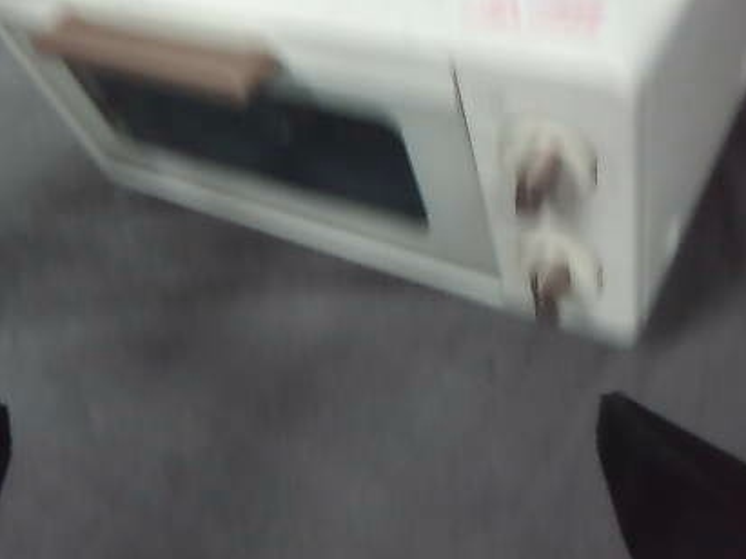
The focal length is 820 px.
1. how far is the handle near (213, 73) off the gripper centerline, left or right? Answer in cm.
left: 3.8 centimetres
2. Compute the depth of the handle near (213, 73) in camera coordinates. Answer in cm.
~33.8 centimetres
